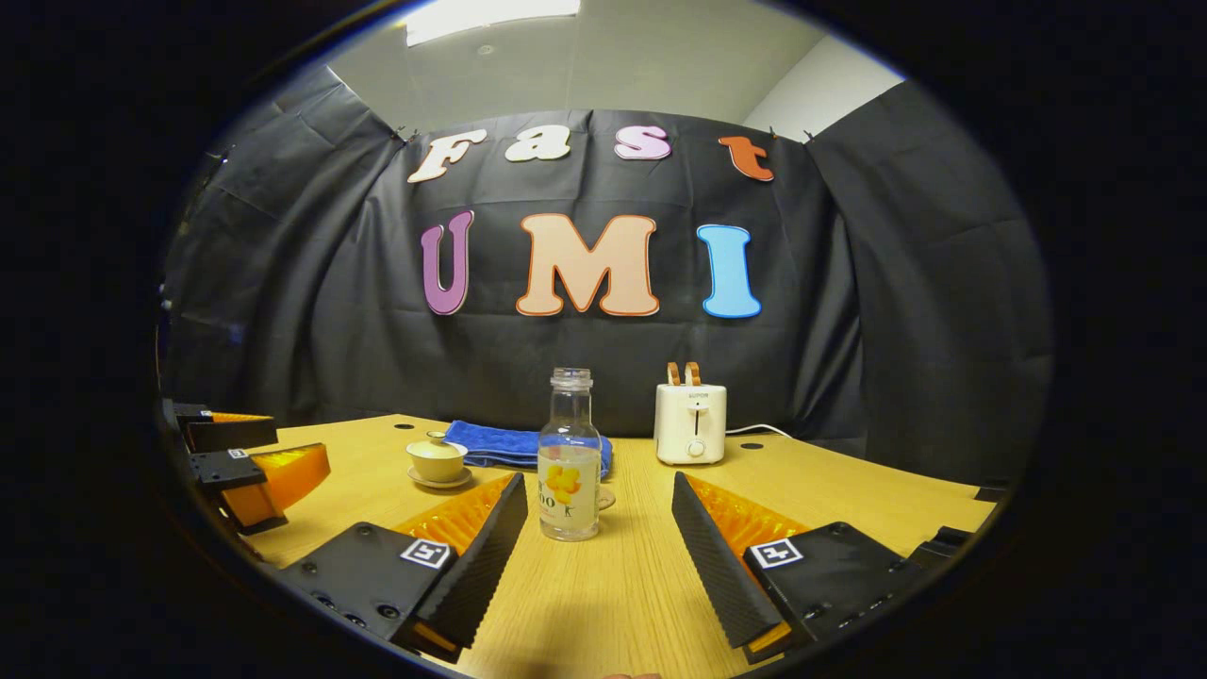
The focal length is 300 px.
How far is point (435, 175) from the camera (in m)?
0.81
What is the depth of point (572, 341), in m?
0.78
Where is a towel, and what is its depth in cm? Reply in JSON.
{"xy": [487, 437], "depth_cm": 57.8}
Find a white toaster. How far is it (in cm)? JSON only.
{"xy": [689, 404], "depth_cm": 52.3}
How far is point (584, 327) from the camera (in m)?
0.78
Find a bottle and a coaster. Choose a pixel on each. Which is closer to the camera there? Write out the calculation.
Bottle: pixel (568, 439), depth: about 25.8 cm
Coaster: pixel (434, 484), depth: about 30.4 cm
Depths: 25.8 < 30.4
Answer: bottle
